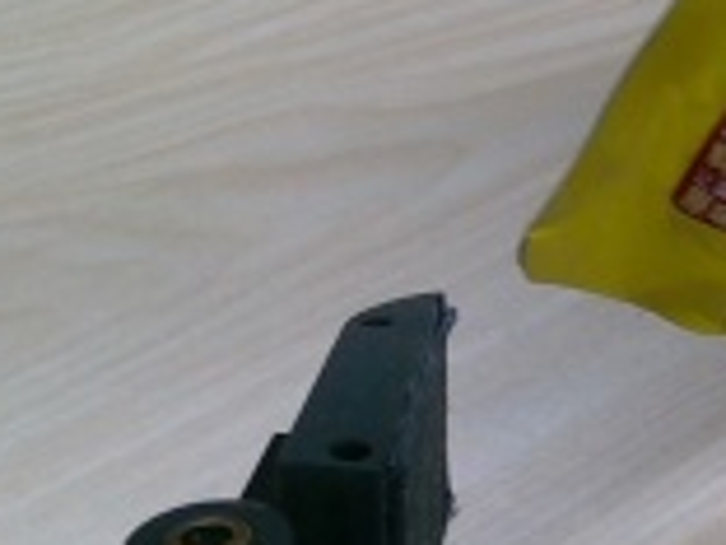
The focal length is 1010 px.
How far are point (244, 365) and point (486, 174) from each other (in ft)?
0.24

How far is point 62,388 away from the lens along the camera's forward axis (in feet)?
0.62

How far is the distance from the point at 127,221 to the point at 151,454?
56 mm

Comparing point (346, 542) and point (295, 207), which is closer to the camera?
point (346, 542)

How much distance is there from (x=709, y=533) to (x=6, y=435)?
0.12m

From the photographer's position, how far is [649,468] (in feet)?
0.58

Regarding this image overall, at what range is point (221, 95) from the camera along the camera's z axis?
9.60 inches

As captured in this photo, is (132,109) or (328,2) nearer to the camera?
(132,109)

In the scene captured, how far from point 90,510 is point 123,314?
0.136 feet

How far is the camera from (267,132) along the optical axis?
0.24 metres

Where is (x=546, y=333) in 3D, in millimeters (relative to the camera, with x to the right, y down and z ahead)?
(37, 12, 199)

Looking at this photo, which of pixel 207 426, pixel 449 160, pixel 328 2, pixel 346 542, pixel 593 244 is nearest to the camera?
pixel 346 542

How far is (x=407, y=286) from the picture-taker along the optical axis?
0.678 feet

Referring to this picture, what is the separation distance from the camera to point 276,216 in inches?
8.58

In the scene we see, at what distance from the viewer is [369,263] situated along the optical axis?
210mm

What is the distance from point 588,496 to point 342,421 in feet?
0.34

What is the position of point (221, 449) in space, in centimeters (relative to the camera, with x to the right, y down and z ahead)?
(-2.4, 3.1, 18.0)

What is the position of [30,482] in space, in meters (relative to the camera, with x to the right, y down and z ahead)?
(-0.053, 0.035, 0.175)

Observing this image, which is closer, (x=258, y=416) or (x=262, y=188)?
(x=258, y=416)

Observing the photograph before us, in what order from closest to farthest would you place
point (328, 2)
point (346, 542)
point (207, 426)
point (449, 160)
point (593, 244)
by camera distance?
point (346, 542), point (593, 244), point (207, 426), point (449, 160), point (328, 2)

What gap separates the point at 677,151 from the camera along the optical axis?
4.43 inches

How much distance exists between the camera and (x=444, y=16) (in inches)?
10.62

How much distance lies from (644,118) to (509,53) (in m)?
0.15
